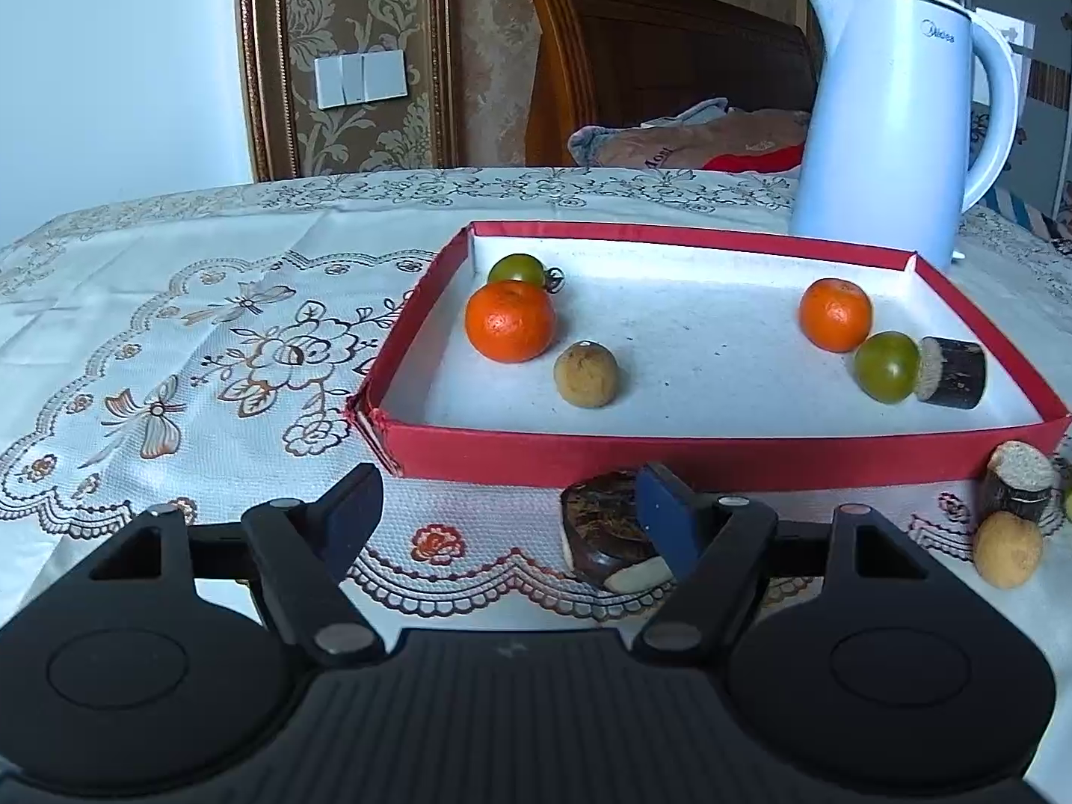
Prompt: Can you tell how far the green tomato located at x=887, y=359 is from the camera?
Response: 22.0 cm

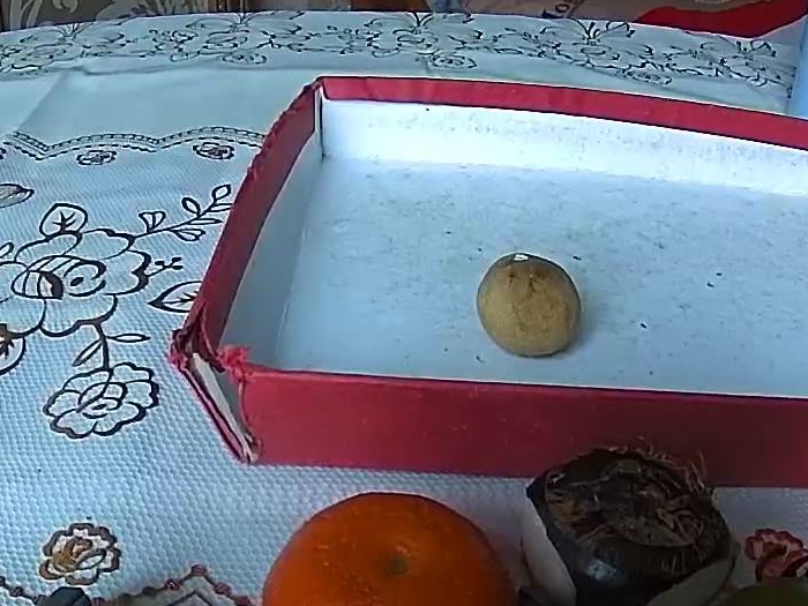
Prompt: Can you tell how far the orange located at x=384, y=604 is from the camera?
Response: 13.7 cm

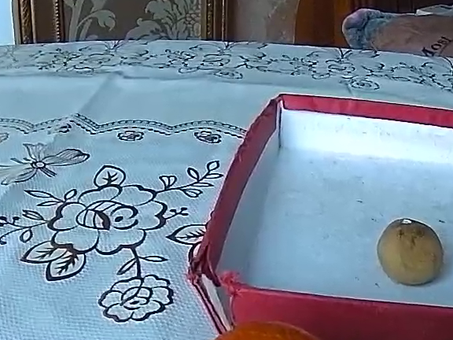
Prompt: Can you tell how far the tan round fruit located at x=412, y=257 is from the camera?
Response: 24.3 cm

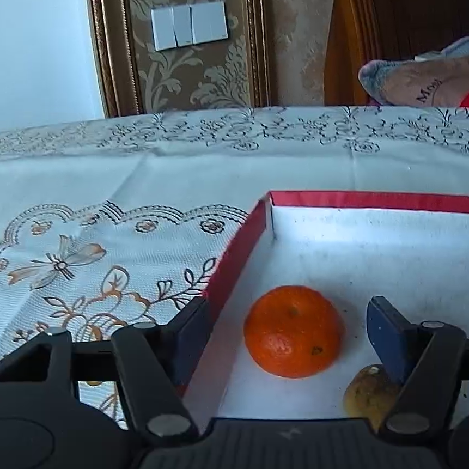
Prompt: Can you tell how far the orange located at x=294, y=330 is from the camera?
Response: 16.3 cm

